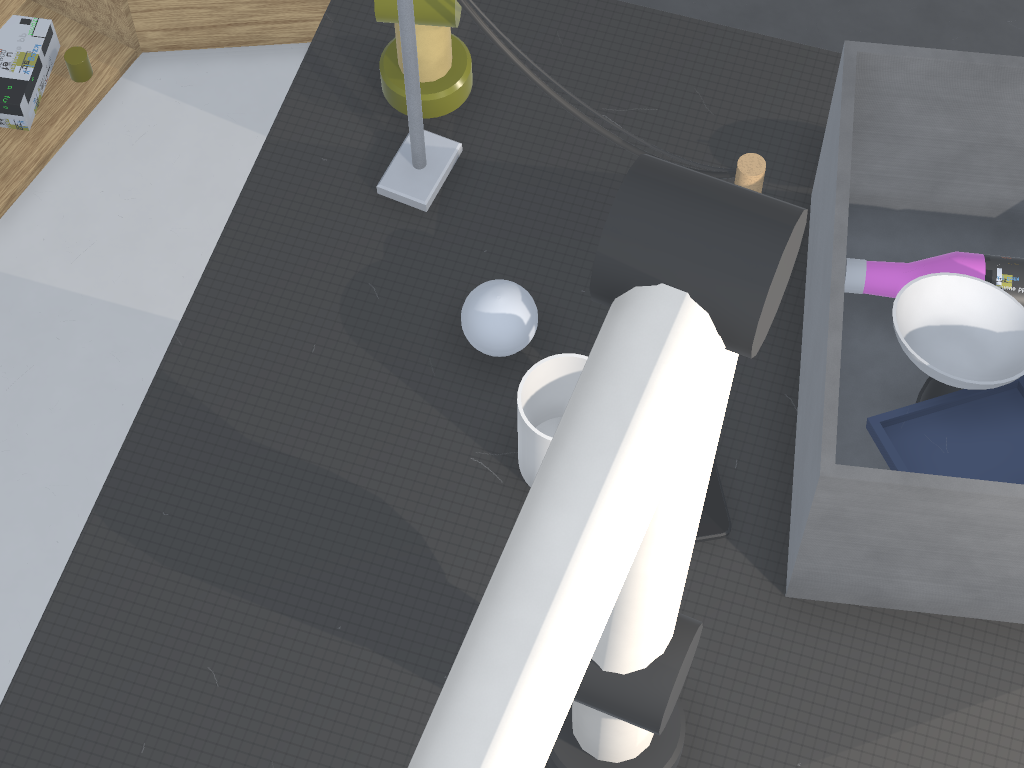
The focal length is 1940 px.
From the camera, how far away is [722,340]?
101.8cm

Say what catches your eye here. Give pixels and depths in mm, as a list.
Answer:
- tray (957,435): 1584 mm

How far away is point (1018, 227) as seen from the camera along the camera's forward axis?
5.742ft

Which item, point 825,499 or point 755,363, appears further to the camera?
point 755,363

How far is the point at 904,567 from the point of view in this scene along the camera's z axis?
4.929 feet

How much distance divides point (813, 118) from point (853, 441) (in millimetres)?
343

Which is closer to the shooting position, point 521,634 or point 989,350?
point 521,634

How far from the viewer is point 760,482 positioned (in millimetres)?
1631

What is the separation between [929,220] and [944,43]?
1.659 feet

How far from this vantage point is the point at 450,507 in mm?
1622

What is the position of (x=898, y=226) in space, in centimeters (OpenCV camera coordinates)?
(34.9, -14.2, 175.2)

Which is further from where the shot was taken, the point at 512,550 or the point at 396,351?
the point at 396,351

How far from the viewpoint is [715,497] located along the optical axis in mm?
1615

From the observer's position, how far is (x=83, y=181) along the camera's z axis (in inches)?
112.08

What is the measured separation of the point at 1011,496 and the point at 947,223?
439mm

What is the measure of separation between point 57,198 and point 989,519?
70.15 inches

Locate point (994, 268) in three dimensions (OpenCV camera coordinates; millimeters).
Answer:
(413, -99, 1658)

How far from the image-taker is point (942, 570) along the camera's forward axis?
4.916ft
